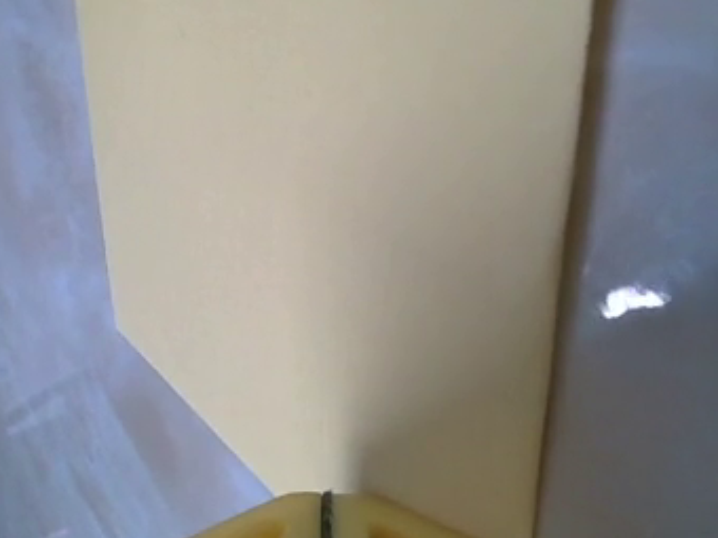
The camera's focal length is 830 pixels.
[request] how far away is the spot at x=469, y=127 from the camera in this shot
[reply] 6.7 centimeters.
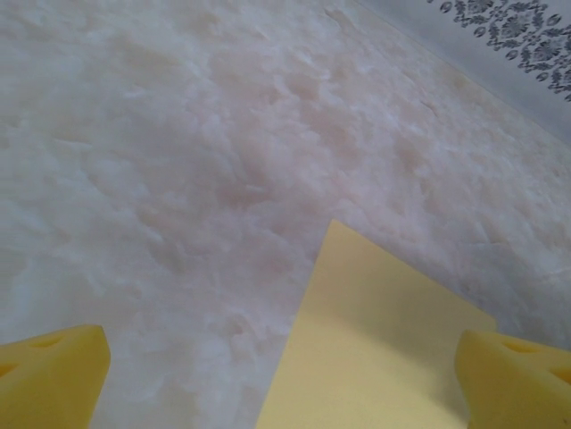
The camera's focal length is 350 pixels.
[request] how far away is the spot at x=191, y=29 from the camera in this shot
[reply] 32.3 centimeters.
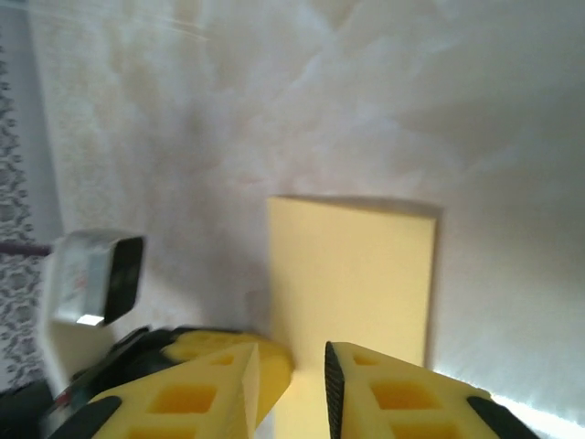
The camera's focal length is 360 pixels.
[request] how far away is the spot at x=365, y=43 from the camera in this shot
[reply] 13.7 centimeters.
